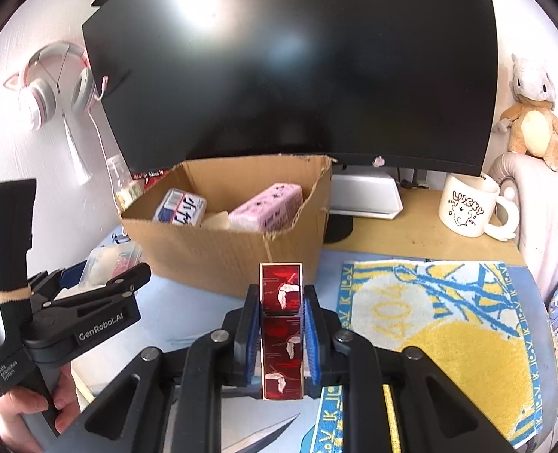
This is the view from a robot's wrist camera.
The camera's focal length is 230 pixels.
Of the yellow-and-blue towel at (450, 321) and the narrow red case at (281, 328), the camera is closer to the narrow red case.
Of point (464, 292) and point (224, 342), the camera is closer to point (224, 342).
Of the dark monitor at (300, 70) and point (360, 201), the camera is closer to the dark monitor at (300, 70).
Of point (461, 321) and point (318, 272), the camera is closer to point (461, 321).
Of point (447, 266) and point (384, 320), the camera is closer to point (384, 320).
